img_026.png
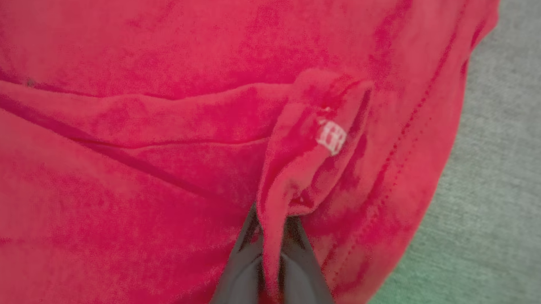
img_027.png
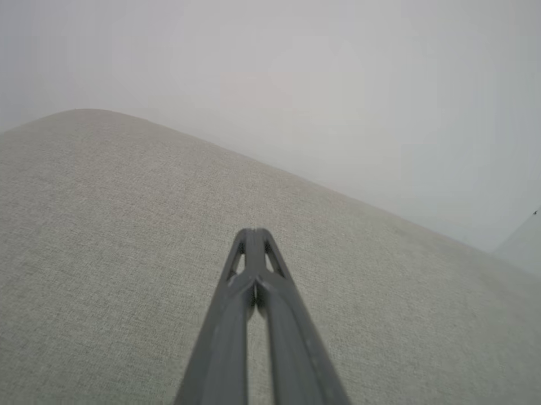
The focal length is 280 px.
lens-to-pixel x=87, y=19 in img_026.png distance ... 12 centimetres.
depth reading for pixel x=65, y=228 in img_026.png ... 10 centimetres.
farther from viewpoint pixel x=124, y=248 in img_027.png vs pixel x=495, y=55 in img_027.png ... Pixel x=495, y=55 in img_027.png.
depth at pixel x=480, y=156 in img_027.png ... 65 centimetres.
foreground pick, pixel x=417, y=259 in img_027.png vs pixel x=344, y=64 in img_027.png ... Pixel x=417, y=259 in img_027.png.
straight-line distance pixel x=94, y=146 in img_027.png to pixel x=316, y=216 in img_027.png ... 30 centimetres.
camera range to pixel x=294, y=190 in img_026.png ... 8 centimetres.
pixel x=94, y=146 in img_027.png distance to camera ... 34 centimetres.
